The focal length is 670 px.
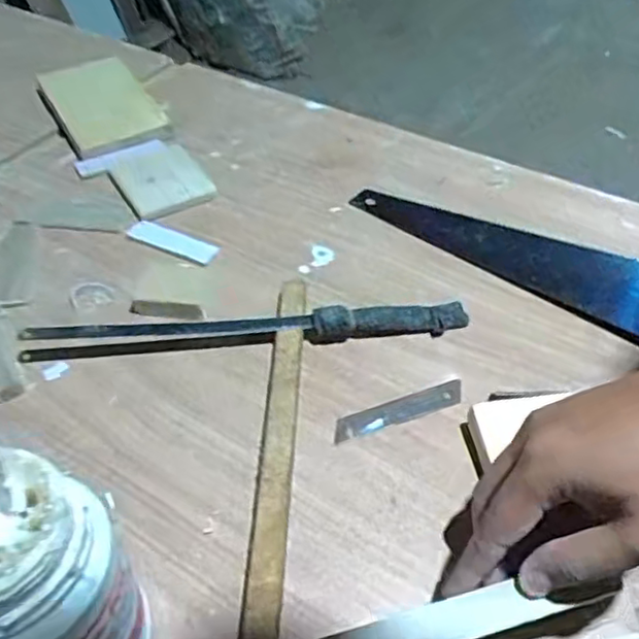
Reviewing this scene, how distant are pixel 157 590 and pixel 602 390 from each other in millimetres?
245

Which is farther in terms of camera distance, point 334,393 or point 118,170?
point 118,170

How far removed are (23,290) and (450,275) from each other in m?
0.32

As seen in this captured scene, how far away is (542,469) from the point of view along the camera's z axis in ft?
0.96

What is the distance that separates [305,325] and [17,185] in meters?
0.32

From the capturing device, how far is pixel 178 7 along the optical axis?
2.06 meters

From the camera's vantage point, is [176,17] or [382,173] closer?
[382,173]

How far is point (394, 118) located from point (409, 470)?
2156mm

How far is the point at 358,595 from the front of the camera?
13.98 inches

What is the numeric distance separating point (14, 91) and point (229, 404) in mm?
458

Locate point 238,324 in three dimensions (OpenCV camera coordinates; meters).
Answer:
(-0.056, 0.003, 0.466)

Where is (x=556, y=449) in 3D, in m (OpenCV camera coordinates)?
(0.103, 0.057, 0.293)

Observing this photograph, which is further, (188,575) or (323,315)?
(323,315)

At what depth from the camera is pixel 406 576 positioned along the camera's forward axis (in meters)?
0.36

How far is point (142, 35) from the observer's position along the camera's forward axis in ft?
6.76

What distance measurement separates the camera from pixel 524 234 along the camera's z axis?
552 millimetres

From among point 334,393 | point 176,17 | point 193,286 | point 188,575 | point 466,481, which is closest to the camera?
point 188,575

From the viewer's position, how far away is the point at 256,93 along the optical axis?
0.71m

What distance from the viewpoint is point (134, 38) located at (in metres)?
2.14

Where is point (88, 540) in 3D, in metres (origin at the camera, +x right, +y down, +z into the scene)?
(-0.088, 0.085, 0.258)

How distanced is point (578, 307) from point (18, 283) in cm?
41.8

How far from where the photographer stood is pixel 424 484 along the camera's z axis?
0.40 metres

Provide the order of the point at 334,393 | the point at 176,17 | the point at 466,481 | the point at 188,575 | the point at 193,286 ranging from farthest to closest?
the point at 176,17
the point at 193,286
the point at 334,393
the point at 466,481
the point at 188,575
